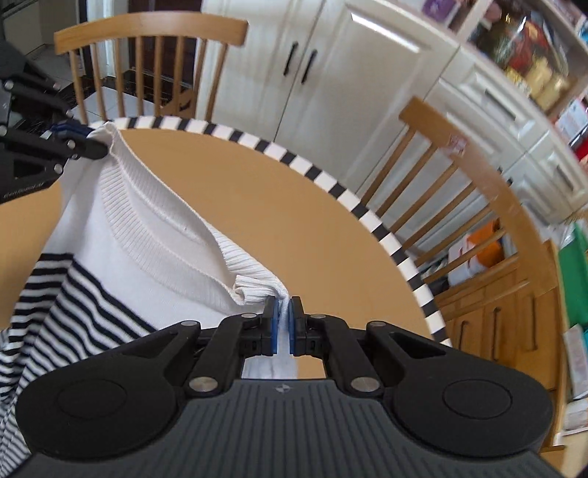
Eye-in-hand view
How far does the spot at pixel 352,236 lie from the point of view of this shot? around 14.2 in
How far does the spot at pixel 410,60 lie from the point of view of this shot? around 25.8 in
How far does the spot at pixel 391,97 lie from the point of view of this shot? around 30.8 in
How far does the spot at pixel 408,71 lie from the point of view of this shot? around 27.1 in
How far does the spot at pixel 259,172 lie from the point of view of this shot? around 14.6 in
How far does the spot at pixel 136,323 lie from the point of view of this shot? around 8.8 in
